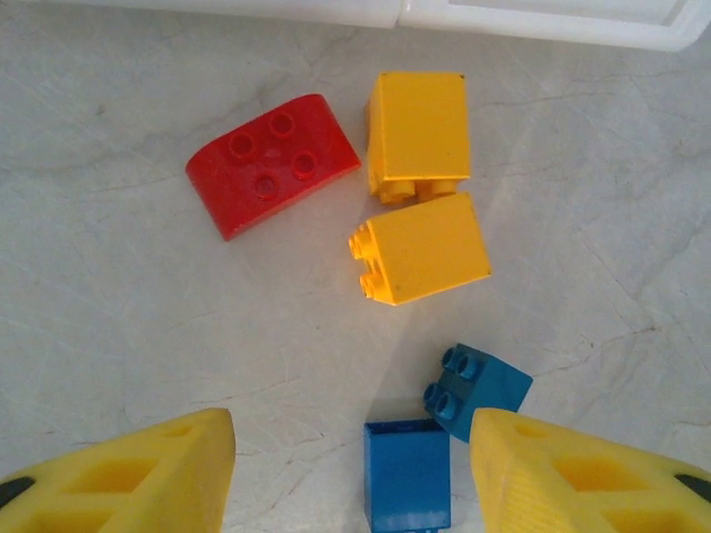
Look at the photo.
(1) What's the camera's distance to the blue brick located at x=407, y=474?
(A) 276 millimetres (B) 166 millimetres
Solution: B
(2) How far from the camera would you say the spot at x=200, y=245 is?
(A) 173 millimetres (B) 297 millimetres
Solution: A
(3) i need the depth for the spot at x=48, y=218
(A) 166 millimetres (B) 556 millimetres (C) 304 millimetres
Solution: A
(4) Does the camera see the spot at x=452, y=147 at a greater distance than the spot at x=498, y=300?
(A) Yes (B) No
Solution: B
